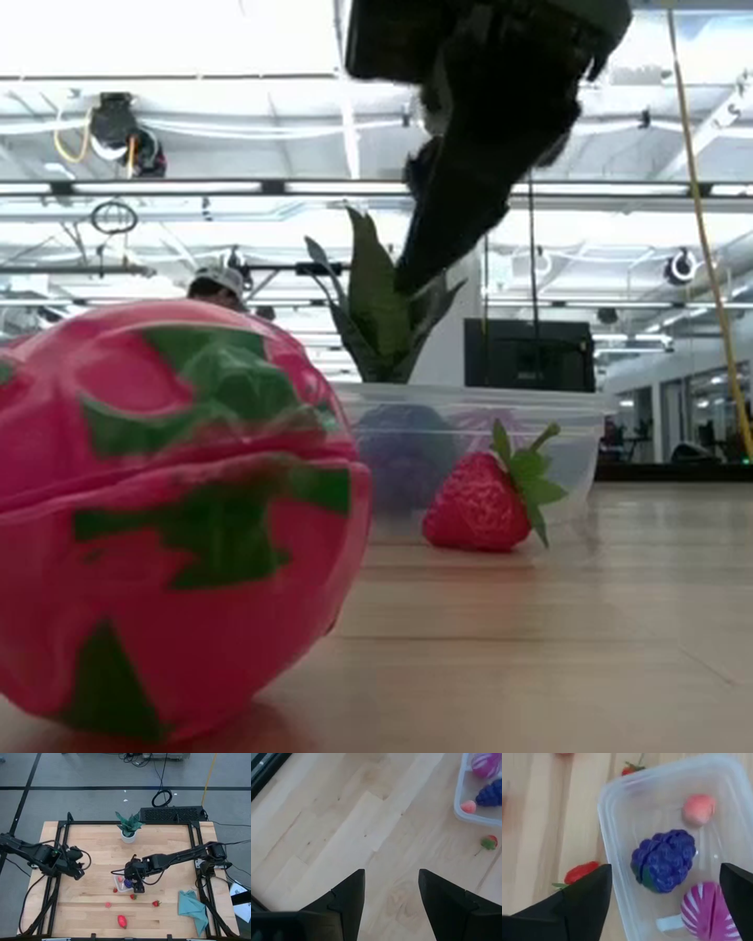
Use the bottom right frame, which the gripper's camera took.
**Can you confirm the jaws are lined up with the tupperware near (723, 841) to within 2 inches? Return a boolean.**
false

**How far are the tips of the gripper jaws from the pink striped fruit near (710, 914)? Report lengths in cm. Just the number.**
8.2

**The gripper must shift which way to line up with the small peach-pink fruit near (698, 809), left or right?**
right

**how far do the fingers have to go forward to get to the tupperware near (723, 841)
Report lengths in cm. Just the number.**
10.1

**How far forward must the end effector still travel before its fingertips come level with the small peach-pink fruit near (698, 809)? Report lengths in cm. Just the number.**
9.1

